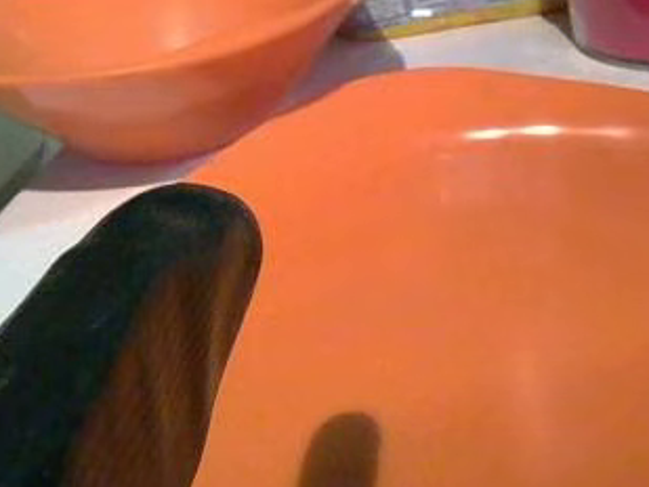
(1) Guess how far the spot at pixel x=318, y=456 is from the lens.
Solution: Its depth is about 18.8 cm.
(2) Could you estimate how far the spot at pixel x=458, y=294 is from the camera?
Solution: Estimated at 23.5 cm.
(3) The spot at pixel x=145, y=437 and the spot at pixel x=91, y=114: which is further from the camera?
Solution: My answer is the spot at pixel x=91, y=114.
(4) What's the range from the camera to the spot at pixel x=32, y=357?
Solution: I'd say 6.8 cm.
(5) Out of the spot at pixel x=614, y=422 and the spot at pixel x=431, y=376, which one is the farther away?
Solution: The spot at pixel x=431, y=376 lies farther out.
(6) The spot at pixel x=91, y=114 from the spot at pixel x=458, y=294, distance?
Solution: ~15.0 cm
